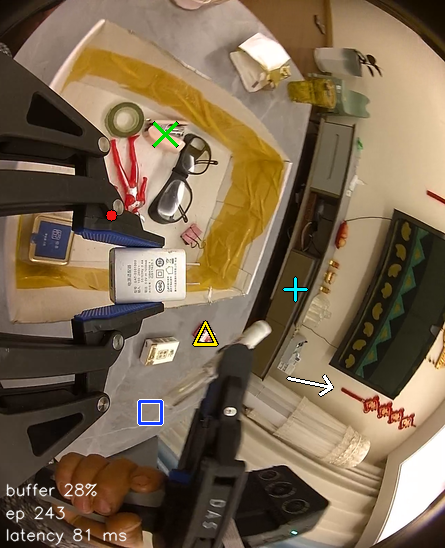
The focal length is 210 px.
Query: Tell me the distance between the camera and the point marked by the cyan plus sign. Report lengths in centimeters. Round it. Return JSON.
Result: {"value_cm": 140}
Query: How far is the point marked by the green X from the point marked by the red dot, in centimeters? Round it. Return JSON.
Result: {"value_cm": 19}
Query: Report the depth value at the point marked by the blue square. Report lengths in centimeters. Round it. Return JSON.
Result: {"value_cm": 47}
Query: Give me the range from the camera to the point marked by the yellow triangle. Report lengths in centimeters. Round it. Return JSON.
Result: {"value_cm": 47}
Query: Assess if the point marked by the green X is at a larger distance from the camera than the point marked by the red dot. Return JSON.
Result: {"value": true}
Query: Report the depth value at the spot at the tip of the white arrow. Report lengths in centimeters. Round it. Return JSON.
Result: {"value_cm": 153}
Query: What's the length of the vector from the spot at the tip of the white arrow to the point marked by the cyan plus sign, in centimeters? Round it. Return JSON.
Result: {"value_cm": 109}
